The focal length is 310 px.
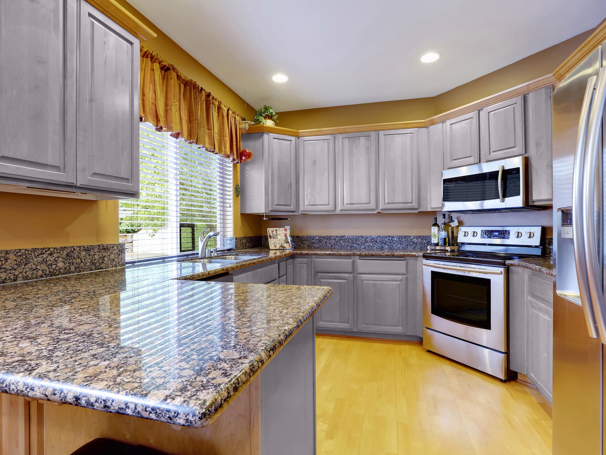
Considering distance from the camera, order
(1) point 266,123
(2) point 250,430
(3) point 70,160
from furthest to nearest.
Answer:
(1) point 266,123 → (3) point 70,160 → (2) point 250,430

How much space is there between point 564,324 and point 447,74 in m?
2.58

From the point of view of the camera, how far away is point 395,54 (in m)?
2.66

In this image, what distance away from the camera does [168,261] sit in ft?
7.97

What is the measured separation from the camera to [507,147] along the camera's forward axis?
2.56 meters

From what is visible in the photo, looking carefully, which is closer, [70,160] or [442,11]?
[70,160]

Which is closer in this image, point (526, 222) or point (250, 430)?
point (250, 430)

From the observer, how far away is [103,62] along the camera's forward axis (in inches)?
57.2

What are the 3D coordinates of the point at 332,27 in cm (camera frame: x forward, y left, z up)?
(231, -22, 149)

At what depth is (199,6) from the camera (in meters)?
2.07

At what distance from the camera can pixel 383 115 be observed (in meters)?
3.69

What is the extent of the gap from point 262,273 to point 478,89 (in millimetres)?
2792

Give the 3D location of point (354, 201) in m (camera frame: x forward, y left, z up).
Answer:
(3.48, -0.58, 0.29)

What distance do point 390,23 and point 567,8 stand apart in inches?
46.4

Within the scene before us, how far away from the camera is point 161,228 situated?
7.87 ft

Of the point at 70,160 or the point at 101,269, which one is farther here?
the point at 101,269

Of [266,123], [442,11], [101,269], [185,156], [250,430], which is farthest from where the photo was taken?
[266,123]

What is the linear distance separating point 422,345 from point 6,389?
10.2 ft

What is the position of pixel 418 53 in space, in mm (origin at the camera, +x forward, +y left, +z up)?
(2646, -990, 1487)

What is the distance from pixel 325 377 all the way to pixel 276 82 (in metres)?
2.76

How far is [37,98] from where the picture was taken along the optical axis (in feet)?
3.84

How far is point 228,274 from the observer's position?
2122 mm

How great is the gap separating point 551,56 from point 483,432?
2.92 m
